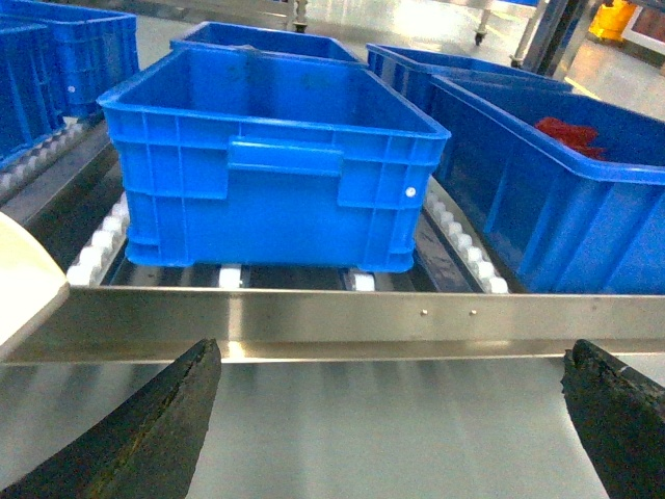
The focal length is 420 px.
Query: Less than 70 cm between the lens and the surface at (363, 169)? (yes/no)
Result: yes
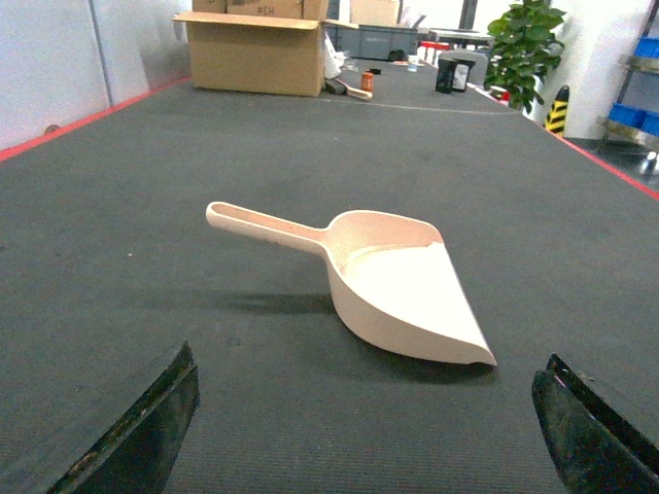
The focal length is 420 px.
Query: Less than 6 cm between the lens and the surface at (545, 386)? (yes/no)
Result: no
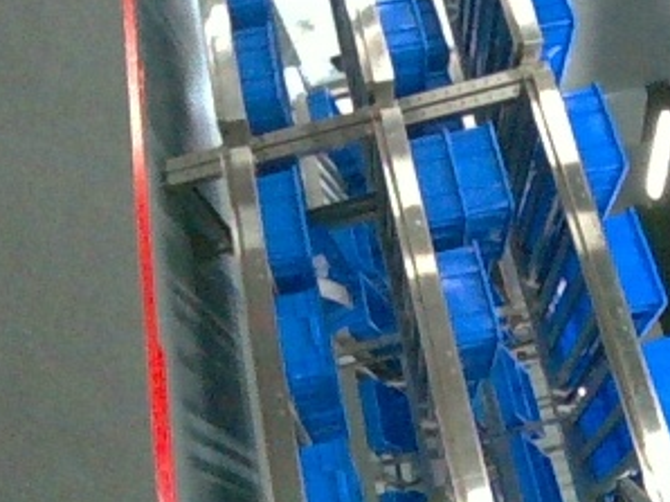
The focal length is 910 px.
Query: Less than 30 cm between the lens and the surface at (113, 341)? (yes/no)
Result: no
